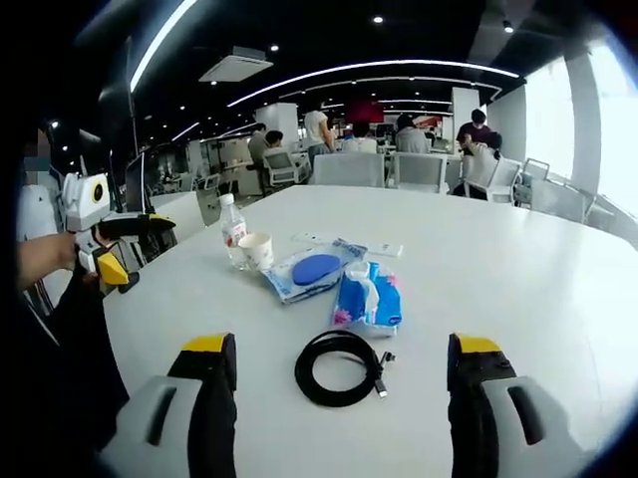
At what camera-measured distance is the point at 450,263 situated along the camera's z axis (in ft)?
1.43

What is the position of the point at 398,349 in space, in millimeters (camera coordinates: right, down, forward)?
(90, 152, 269)

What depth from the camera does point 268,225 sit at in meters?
0.71

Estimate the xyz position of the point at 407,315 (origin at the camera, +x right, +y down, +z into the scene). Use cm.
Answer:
(11.8, 11.9, 32.3)

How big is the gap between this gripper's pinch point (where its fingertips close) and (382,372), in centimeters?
15.5

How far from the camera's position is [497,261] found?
0.41 m

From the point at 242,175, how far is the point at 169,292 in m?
4.72

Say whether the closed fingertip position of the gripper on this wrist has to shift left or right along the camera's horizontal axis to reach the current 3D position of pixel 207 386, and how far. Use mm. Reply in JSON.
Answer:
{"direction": "left", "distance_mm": 60}

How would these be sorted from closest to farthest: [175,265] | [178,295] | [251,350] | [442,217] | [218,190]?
[251,350]
[178,295]
[175,265]
[442,217]
[218,190]

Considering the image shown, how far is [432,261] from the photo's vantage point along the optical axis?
0.45 metres

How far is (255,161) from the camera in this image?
10.771 feet

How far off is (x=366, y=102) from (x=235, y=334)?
3.32 meters

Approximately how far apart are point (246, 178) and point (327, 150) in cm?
287.3

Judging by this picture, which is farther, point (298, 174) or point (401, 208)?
point (298, 174)

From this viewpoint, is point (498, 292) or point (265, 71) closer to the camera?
point (498, 292)

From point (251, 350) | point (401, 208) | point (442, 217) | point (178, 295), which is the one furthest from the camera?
point (401, 208)

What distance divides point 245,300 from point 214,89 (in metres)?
5.11

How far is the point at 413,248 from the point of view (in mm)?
507

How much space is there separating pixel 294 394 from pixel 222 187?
5.20 meters

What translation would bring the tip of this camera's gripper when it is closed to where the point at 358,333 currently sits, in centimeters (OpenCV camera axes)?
(2.3, 7.9, 17.0)

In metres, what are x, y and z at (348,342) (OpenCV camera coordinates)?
(0.018, 0.139, 0.276)

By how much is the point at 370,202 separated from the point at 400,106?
18.977 ft

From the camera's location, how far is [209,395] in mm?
52

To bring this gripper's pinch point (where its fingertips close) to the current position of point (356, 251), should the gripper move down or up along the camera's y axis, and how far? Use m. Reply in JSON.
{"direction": "up", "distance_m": 0.038}

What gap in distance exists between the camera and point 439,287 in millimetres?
372

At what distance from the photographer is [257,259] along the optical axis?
0.41 meters

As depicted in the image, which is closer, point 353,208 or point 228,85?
point 353,208
